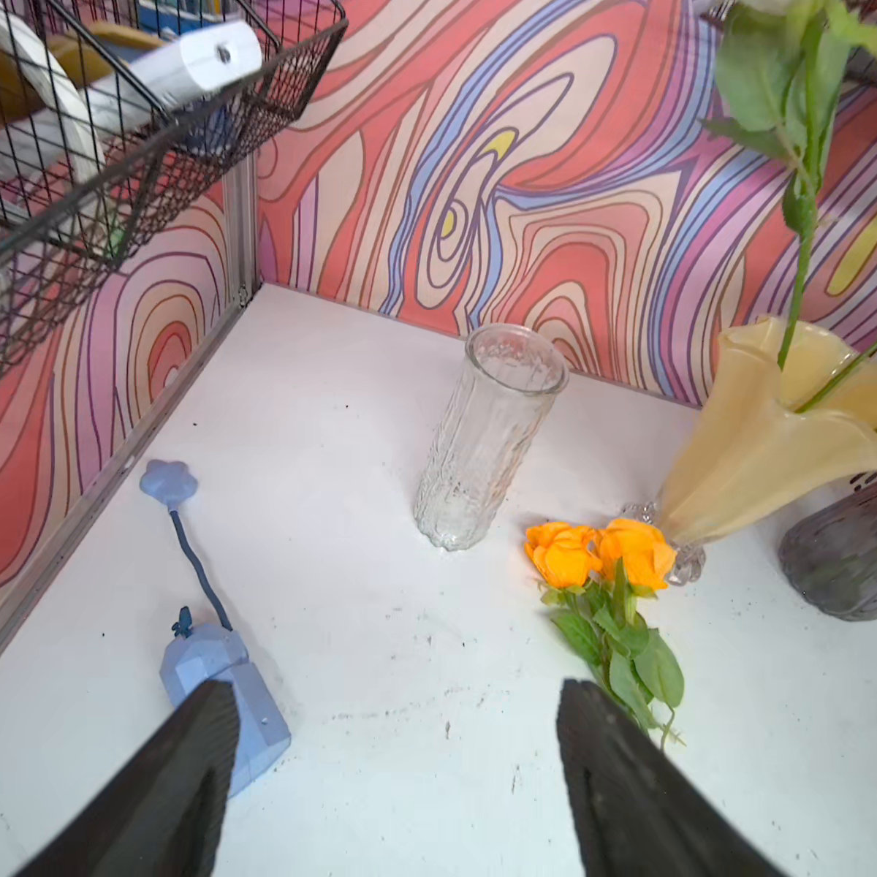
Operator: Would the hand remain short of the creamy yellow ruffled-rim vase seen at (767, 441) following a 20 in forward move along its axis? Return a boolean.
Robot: false
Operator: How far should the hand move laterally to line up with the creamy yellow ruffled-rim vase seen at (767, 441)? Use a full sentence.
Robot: I need to move sideways to line up with the creamy yellow ruffled-rim vase seen at (767, 441), and the move is 10.6 in to the right.
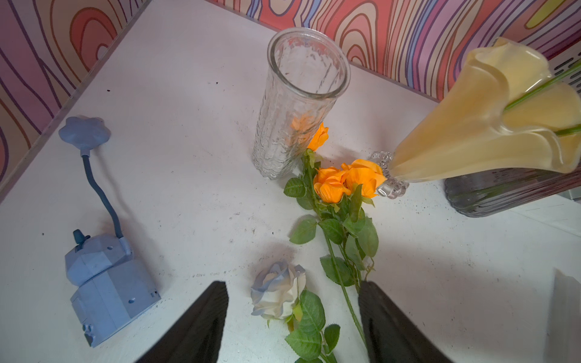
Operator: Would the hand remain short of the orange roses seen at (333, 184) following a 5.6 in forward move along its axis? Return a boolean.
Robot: true
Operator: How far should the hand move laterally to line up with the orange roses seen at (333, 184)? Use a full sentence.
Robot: I need to move sideways to line up with the orange roses seen at (333, 184), and the move is 2.6 in to the right.
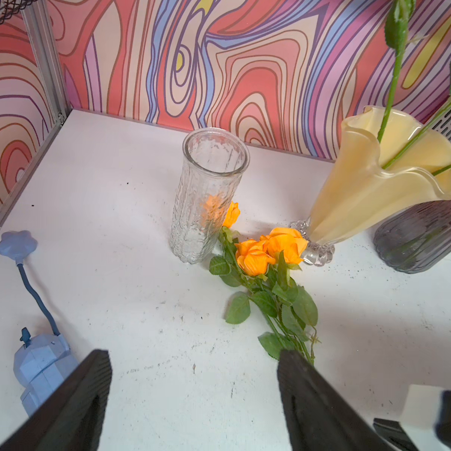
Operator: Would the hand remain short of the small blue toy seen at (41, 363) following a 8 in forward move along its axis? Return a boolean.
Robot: false
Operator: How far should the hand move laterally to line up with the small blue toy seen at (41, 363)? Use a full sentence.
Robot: I need to move sideways to line up with the small blue toy seen at (41, 363), and the move is 6.3 in to the left.
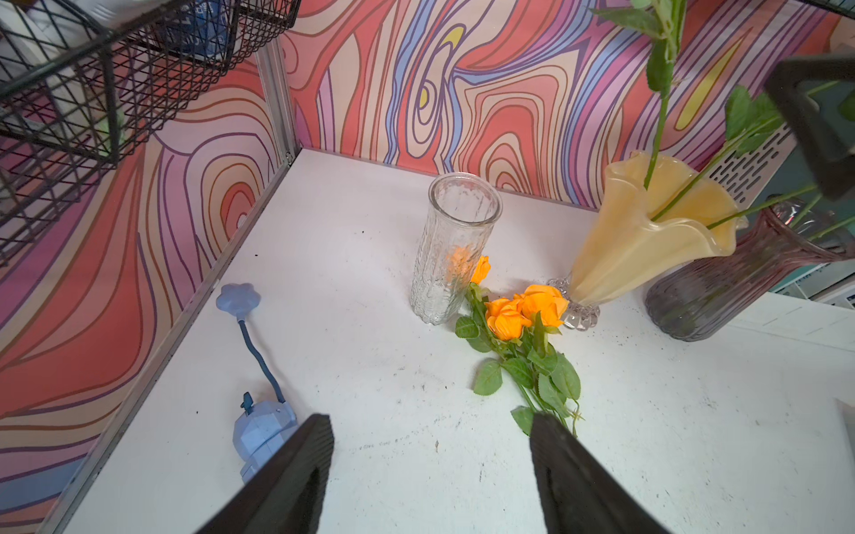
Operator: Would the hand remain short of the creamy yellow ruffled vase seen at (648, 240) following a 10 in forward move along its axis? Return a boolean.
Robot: false
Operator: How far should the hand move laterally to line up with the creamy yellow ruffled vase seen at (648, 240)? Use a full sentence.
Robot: I need to move sideways to line up with the creamy yellow ruffled vase seen at (648, 240), and the move is 8.9 in to the right.
